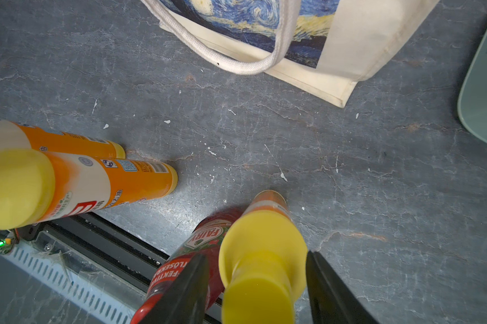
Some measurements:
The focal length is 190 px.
### Tell me which way, left or right, the TCP should go for the orange yellow-capped bottle at pixel 44,185.
left

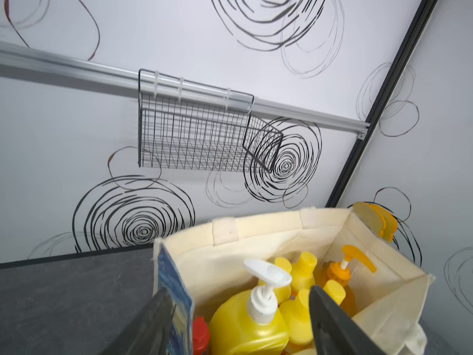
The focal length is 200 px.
### Tell me which way, left or right, the TCP should go for the white pump at pixel 262,302.
right

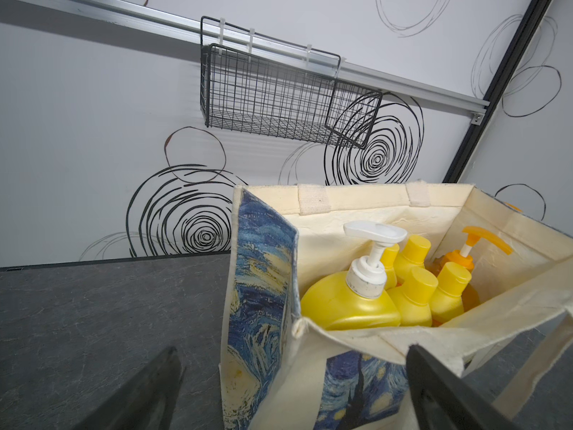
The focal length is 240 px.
### Tell me which way, left or right, the TCP should go for the yellow pump bottle at pixel 348,302.
right

